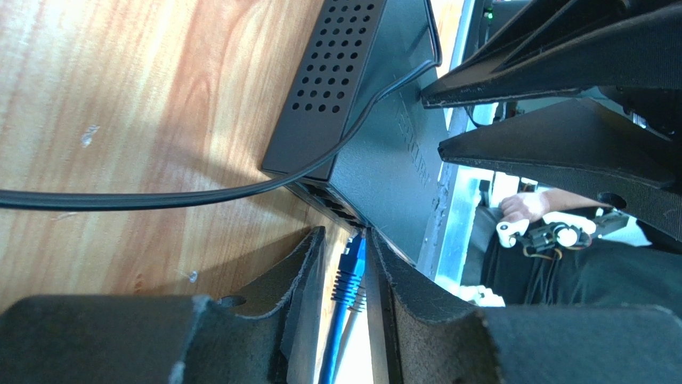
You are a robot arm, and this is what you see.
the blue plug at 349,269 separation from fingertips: 15 millimetres
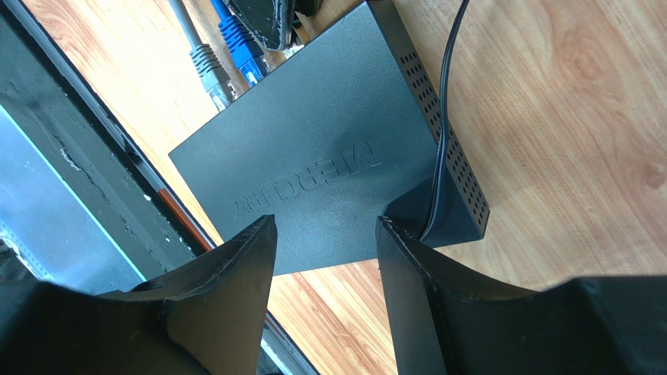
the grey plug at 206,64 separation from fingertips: 109 millimetres
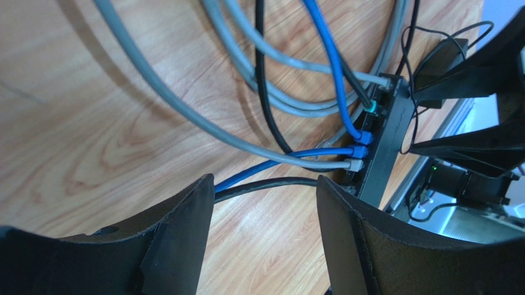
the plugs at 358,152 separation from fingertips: 152 millimetres
